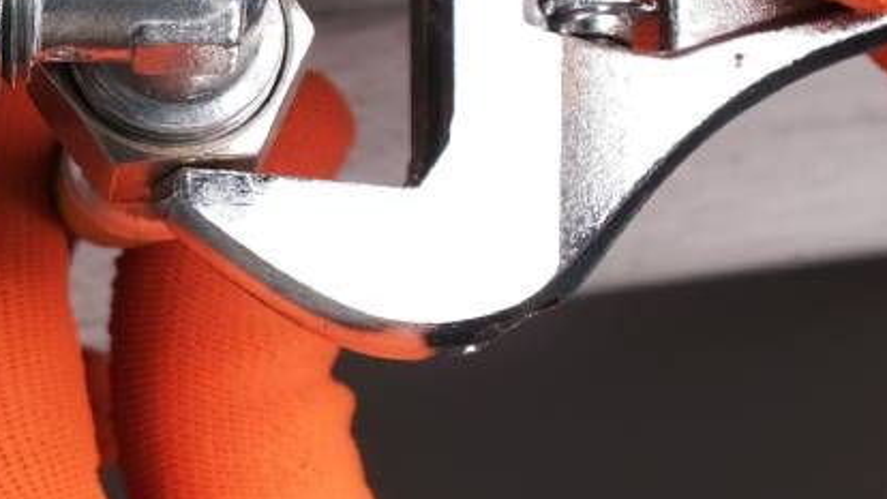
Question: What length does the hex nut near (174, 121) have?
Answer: I'd say 28 millimeters.

